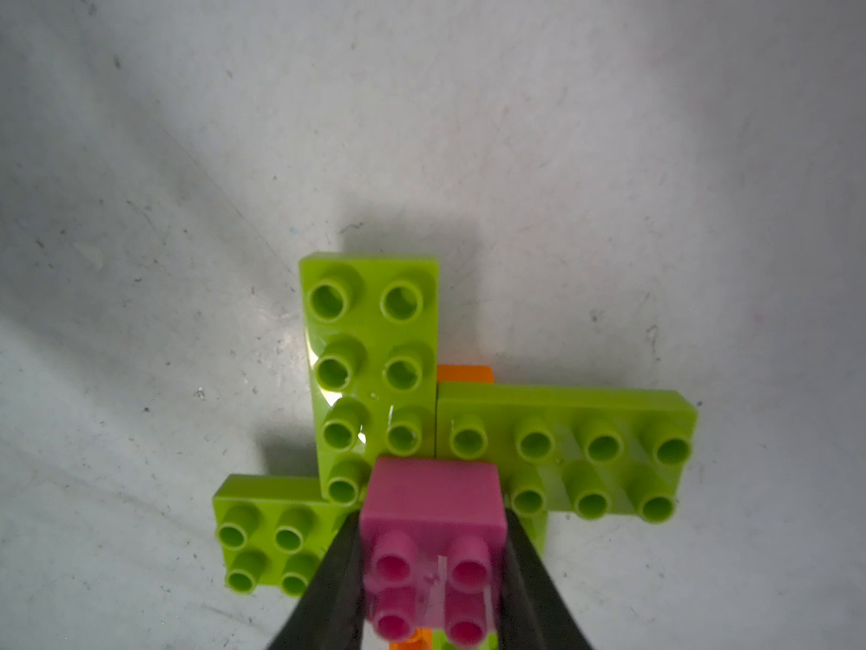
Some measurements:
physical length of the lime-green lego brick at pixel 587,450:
6.0cm.
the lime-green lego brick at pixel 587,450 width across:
3.1cm.
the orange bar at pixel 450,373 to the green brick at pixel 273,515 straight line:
6.1cm.
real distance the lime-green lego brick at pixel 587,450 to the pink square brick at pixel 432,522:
4.0cm.
